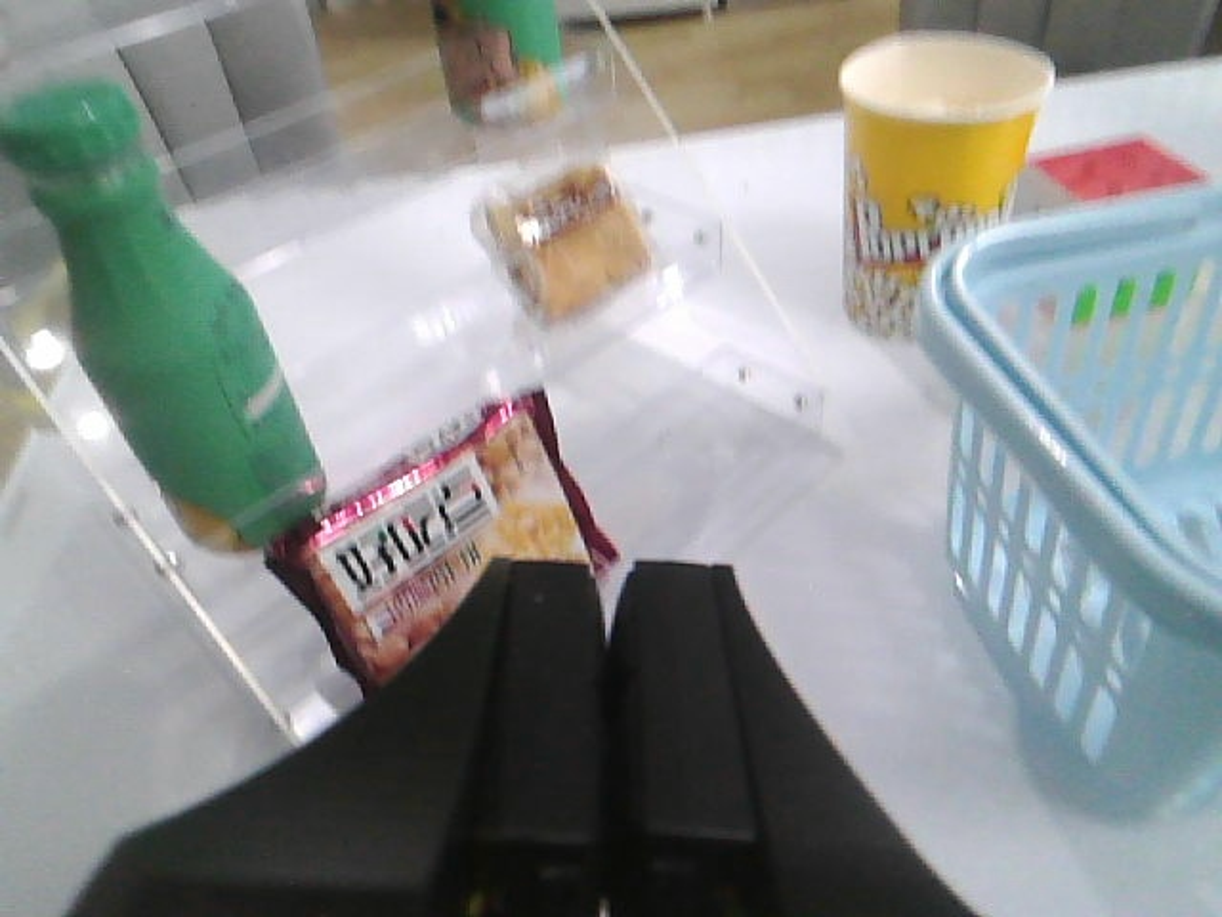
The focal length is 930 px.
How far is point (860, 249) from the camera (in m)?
0.61
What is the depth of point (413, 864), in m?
0.06
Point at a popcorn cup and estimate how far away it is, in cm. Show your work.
Pixel: (961, 176)
Opposite edges: (846, 185), (1014, 185)
Apparent span = 1014 - 846 = 168 px
Actual span: about 9.7 cm
Depth = focal length * actual span / apparent span = 930 * 9.7 / 168 = 53.7 cm
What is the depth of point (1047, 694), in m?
0.41
